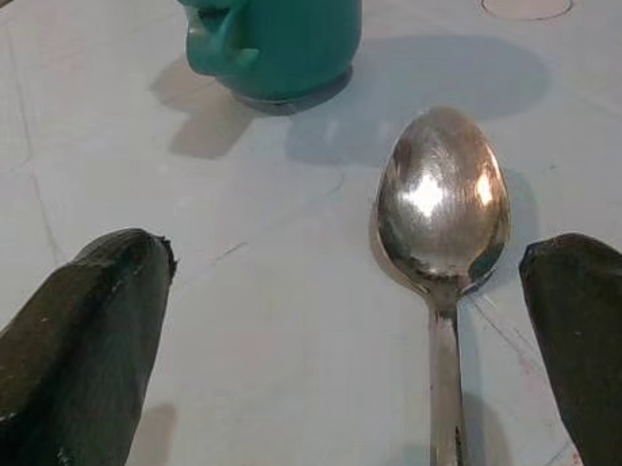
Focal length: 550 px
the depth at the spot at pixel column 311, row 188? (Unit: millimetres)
About 202 millimetres.

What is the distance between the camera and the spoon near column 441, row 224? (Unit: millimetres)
About 161 millimetres.

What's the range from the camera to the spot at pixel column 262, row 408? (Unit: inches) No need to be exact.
About 6 inches.

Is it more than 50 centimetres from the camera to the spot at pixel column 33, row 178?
Nope.

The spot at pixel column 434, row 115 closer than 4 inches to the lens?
Nope.

